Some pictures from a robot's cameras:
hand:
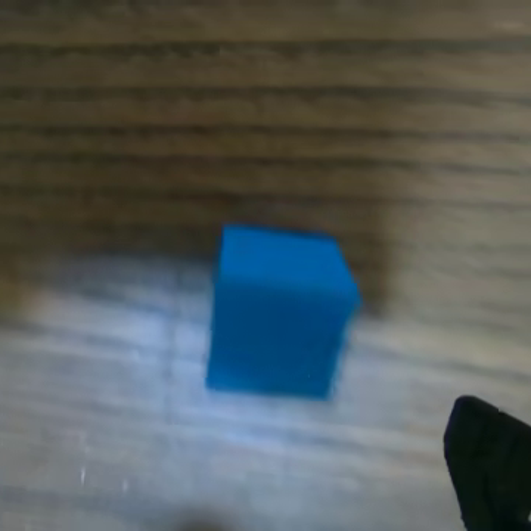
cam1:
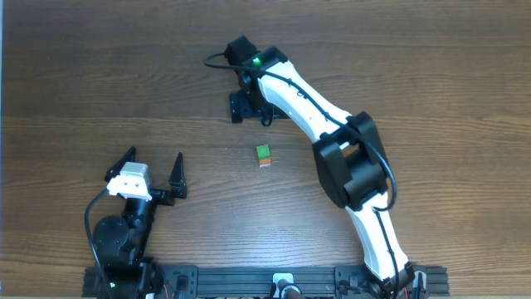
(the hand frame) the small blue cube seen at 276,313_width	2.5 cm.
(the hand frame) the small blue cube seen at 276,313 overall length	3.6 cm.
